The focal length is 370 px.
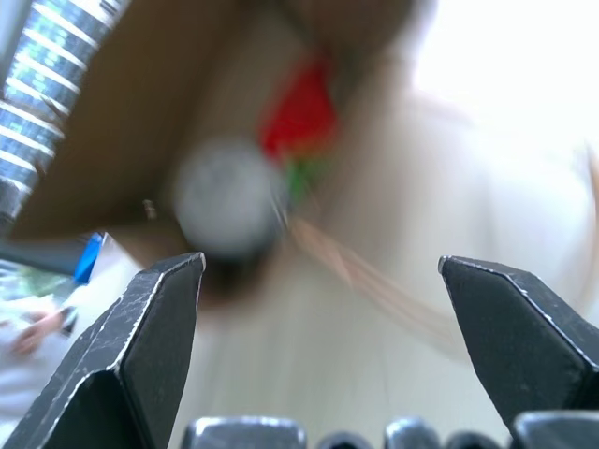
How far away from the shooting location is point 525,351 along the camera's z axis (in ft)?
0.224

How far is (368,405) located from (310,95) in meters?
0.191

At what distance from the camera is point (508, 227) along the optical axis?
6.52 inches

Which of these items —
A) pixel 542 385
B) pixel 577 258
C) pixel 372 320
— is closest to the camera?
pixel 542 385

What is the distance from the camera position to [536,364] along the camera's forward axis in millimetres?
66

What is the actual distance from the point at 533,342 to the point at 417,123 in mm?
180

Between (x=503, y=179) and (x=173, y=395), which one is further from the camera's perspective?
(x=503, y=179)

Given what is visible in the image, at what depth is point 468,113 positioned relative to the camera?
202 millimetres

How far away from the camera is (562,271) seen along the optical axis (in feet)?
0.469

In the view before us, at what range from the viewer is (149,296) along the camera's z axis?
6.9 centimetres

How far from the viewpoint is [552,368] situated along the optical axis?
0.062 m

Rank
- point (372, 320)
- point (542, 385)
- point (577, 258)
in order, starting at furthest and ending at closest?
point (372, 320)
point (577, 258)
point (542, 385)

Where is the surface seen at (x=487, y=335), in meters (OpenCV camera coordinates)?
(0.043, 0.024, 0.081)

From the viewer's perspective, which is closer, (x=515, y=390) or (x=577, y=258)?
(x=515, y=390)

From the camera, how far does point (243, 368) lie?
256 millimetres

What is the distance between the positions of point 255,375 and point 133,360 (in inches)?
8.02

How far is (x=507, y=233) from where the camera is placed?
165 millimetres

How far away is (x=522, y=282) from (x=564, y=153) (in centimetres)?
12.1

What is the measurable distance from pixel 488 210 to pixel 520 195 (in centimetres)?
1.5

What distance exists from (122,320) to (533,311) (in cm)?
7.4

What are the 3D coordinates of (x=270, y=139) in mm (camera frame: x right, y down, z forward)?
(-16, -60, 256)

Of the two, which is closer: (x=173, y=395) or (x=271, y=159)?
(x=173, y=395)

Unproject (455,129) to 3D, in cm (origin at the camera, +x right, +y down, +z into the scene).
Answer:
(9.1, -5.4, 20.4)
